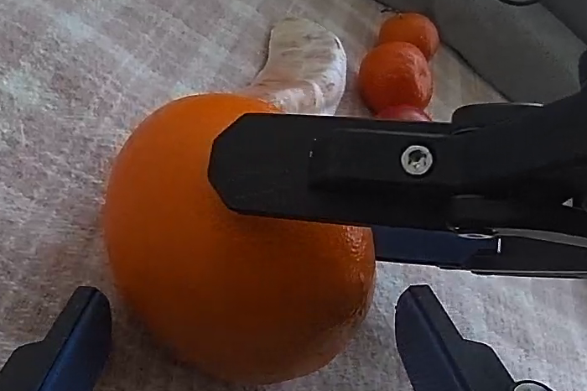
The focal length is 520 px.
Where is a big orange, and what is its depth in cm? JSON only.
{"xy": [249, 299], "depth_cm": 10.4}
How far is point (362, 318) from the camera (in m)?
0.120
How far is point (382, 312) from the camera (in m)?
0.177
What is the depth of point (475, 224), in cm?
7.9
